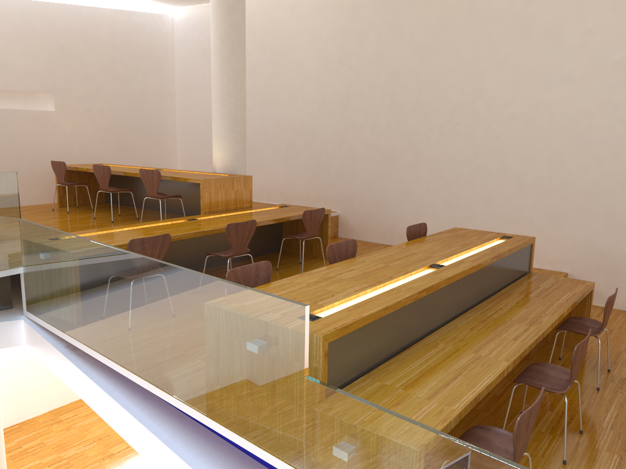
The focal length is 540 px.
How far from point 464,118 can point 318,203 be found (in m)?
2.52

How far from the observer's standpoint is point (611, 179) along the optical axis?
18.6ft

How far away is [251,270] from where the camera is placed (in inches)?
130

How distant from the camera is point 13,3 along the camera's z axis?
7.49 metres

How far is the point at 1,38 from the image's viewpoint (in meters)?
7.42

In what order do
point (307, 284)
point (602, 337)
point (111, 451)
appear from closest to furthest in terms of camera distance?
point (307, 284)
point (602, 337)
point (111, 451)

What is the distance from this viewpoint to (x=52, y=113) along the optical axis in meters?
8.10

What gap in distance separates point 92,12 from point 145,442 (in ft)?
24.1

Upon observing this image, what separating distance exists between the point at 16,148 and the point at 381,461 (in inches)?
297

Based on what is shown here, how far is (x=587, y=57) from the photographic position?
18.6 ft

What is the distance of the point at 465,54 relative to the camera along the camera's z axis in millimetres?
6447

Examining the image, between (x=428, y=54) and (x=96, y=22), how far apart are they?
5229 millimetres

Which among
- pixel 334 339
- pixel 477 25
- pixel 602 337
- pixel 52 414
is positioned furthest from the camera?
pixel 52 414

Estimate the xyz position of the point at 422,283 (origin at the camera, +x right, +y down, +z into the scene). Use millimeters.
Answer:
(656, 296, 3261)

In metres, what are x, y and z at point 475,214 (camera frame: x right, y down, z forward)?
(1.99, -0.24, 6.64)

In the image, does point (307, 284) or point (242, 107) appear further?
point (242, 107)

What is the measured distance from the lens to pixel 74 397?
8.97 m

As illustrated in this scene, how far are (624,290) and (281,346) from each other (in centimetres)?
480

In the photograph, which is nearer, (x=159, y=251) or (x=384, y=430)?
(x=384, y=430)

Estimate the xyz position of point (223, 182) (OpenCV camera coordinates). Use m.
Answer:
(-1.00, -0.58, 6.07)

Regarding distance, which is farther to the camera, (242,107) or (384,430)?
(242,107)

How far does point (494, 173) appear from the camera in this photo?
21.1 ft

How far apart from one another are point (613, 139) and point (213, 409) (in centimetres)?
496
